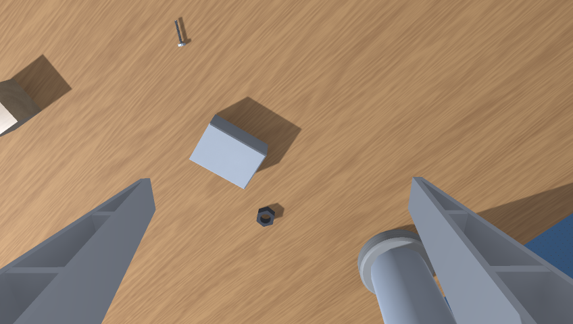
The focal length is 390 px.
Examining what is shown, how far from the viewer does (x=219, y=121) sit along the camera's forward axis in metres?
0.394

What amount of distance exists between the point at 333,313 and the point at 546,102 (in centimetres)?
35.2

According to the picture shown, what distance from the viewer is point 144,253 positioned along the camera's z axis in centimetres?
47.5

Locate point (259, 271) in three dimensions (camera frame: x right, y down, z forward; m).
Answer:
(-0.034, 0.137, 0.485)

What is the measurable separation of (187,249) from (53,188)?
0.549 ft

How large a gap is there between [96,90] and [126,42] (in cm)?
6.0

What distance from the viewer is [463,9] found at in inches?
14.45

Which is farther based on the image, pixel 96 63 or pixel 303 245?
pixel 303 245

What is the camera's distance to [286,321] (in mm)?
517

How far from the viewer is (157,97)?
40.1 centimetres

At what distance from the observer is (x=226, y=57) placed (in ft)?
1.263

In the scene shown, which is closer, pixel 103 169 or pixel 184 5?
pixel 184 5

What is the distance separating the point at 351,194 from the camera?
44.3cm

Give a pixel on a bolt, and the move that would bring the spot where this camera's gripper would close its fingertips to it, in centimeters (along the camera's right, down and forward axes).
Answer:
[179,35], offset (-10.1, -13.2, 25.4)

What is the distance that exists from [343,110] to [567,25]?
8.92 inches

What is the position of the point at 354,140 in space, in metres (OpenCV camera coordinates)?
(0.073, -0.023, 0.418)

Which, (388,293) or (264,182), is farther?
(264,182)

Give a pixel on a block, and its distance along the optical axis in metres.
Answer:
(230, 152), 0.387 metres

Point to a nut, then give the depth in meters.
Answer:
[265, 221], 0.451 meters

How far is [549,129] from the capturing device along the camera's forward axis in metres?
0.413
